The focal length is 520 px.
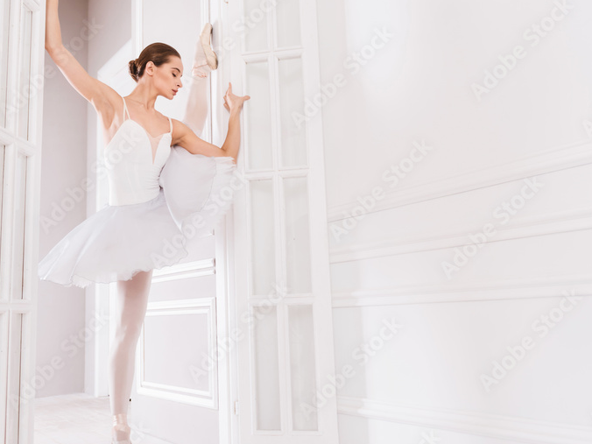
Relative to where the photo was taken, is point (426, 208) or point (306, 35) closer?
point (426, 208)

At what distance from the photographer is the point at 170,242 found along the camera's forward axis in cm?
190

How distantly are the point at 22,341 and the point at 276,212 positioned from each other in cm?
104

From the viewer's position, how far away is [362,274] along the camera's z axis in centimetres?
198

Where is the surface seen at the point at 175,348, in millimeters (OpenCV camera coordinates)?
(-583, 614, 2483)

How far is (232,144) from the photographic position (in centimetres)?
212

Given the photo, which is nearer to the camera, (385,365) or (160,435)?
(385,365)

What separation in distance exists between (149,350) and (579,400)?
1993 millimetres

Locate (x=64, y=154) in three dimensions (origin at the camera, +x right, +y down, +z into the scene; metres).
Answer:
(-1.96, -0.57, 4.31)

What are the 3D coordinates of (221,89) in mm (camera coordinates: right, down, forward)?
(-333, -586, 2271)

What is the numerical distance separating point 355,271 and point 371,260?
0.32ft

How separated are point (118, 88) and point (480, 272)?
350 cm

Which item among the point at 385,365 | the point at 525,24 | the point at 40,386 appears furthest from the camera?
the point at 40,386

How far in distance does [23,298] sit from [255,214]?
0.95m

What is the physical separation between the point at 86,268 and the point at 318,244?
0.87 m

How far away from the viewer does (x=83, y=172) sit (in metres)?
4.38

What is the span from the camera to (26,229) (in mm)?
1564

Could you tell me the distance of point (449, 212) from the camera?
1.71 meters

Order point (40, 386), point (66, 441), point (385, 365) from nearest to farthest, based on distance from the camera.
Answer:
point (385, 365), point (66, 441), point (40, 386)

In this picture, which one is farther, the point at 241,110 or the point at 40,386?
the point at 40,386

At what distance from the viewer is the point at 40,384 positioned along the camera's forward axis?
3.97m

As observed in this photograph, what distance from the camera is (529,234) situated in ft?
4.90

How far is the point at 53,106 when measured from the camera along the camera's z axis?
14.1ft
